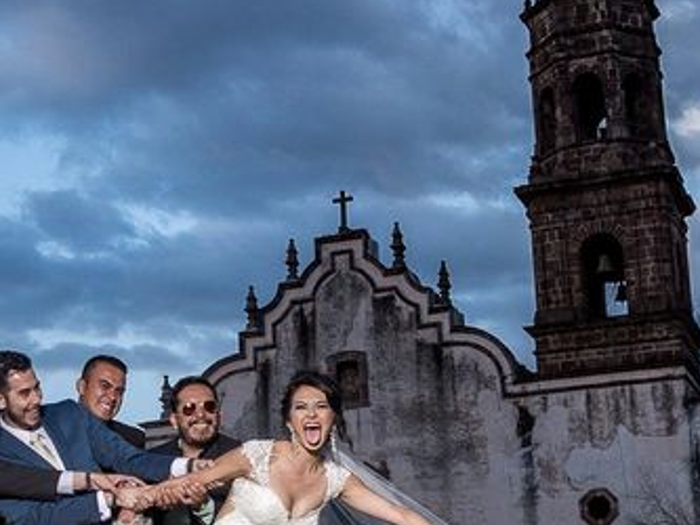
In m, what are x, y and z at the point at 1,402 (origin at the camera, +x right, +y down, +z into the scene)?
(-2.06, 0.83, 8.82)

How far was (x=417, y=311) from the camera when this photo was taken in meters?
39.5

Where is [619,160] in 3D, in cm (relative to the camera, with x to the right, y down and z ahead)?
(702, -265, 3907)

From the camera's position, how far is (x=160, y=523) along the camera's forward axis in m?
9.10

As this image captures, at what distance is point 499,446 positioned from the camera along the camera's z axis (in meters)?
37.8

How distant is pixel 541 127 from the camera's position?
40.6m

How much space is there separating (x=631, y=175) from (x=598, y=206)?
1220 millimetres

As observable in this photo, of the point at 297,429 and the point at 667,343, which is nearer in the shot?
the point at 297,429

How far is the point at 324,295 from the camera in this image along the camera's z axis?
40309mm

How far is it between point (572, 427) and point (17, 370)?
1175 inches

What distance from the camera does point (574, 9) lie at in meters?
40.1

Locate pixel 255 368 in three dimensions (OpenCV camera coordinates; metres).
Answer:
(-2.53, 2.85, 39.99)

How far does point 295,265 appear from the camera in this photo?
41.1m

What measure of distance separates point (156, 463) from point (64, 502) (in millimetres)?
720

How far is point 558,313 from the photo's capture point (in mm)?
38609

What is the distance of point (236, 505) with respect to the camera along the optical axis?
27.3 ft

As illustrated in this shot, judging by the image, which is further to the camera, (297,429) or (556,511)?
(556,511)

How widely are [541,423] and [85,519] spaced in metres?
30.0

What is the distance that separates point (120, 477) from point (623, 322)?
30.5 meters

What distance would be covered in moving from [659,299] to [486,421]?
5374 millimetres

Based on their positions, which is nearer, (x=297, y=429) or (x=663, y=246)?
(x=297, y=429)
